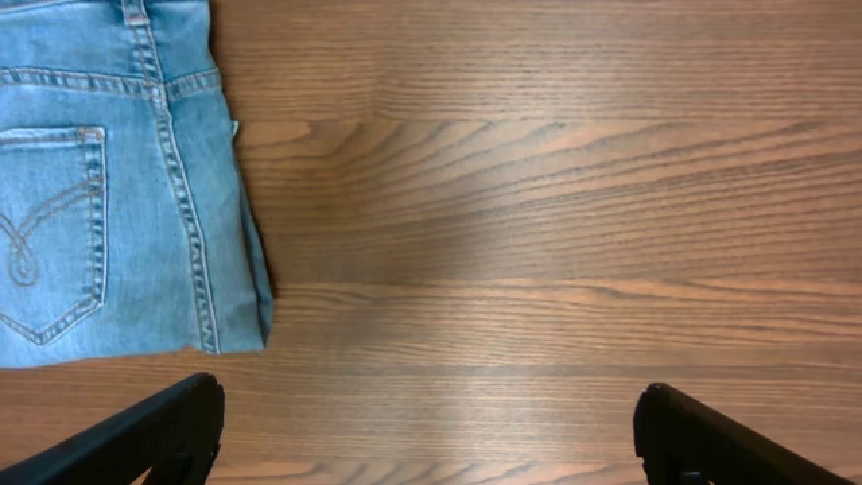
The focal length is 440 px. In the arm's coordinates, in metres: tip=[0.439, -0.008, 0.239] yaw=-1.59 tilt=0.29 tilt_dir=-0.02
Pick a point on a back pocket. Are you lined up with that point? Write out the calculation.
Back pocket: at (51, 156)
Spot straight below the gripper: (431, 236)
Offset right in the picture ≈ -0.244 m
Offset up in the picture ≈ 0.057 m
Picture right, in the arm's axes = (cos(yaw), sin(yaw)) = (cos(-1.59), sin(-1.59)) = (-0.019, -1.000)
Picture up, in the arm's axes = (-sin(yaw), cos(yaw)) = (1.000, -0.019)
Move = offset right × picture right + offset up × picture up = -0.244 × (-0.019, -1.000) + 0.057 × (1.000, -0.019) = (0.062, 0.243) m
Target = tip + move = (0.439, -0.008) + (0.062, 0.243) = (0.501, 0.235) m
Length of the move = √(0.062² + 0.243²) = 0.251 m
Lined up (within 0.02 m)? 0.251 ≥ 0.02, so no
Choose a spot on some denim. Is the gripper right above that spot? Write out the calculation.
Denim: at (132, 270)
Spot straight below the gripper: (431, 236)
Offset right in the picture ≈ -0.200 m
Offset up in the picture ≈ -0.017 m
Picture right, in the arm's axes = (cos(yaw), sin(yaw)) = (cos(-1.59), sin(-1.59)) = (-0.019, -1.000)
Picture up, in the arm's axes = (-sin(yaw), cos(yaw)) = (1.000, -0.019)
Move = offset right × picture right + offset up × picture up = -0.200 × (-0.019, -1.000) + (-0.017) × (1.000, -0.019) = (-0.013, 0.200) m
Target = tip + move = (0.439, -0.008) + (-0.013, 0.200) = (0.426, 0.192) m
Length of the move = √((-0.013)² + 0.200²) = 0.200 m
Lined up (within 0.02 m)? 0.200 ≥ 0.02, so no
